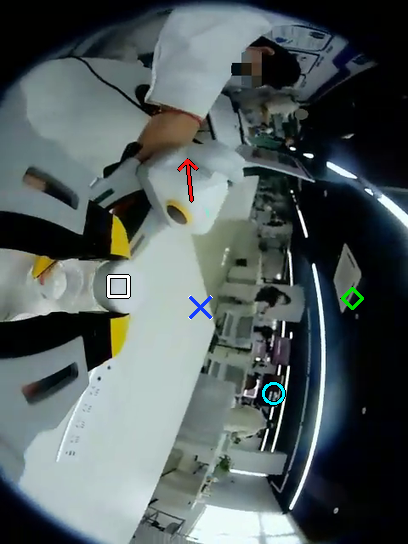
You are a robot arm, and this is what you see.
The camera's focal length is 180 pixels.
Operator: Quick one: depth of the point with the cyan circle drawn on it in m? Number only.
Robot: 2.54
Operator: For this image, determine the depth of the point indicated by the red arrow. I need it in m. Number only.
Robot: 0.12
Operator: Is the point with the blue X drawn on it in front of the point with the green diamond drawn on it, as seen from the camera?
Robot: yes
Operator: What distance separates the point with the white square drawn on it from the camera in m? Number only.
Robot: 0.09
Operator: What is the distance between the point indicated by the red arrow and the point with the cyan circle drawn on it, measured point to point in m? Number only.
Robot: 3.37
